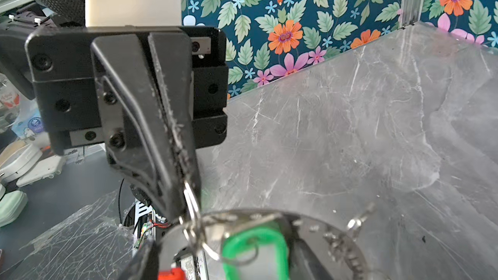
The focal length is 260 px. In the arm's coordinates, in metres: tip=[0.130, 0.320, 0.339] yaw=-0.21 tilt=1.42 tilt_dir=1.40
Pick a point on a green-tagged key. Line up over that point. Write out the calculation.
Green-tagged key: at (259, 269)
Going straight down, the gripper lands at: (219, 251)
Error right in the image ≈ 0.013 m
Error up in the image ≈ -0.008 m
Image right, in the arm's axes = (cos(yaw), sin(yaw)) = (cos(-0.21), sin(-0.21)) = (0.978, -0.208)
Image up, in the arm's axes = (-sin(yaw), cos(yaw)) = (0.208, 0.978)
Move = error right × image right + error up × image up = 0.013 × (0.978, -0.208) + (-0.008) × (0.208, 0.978) = (0.011, -0.011) m
New position = tip + move = (0.130, 0.320) + (0.011, -0.011) = (0.141, 0.309) m
Length of the move = √(0.011² + (-0.011)²) = 0.016 m
Lined up before the move (within 0.02 m)? 0.016 < 0.02, so yes
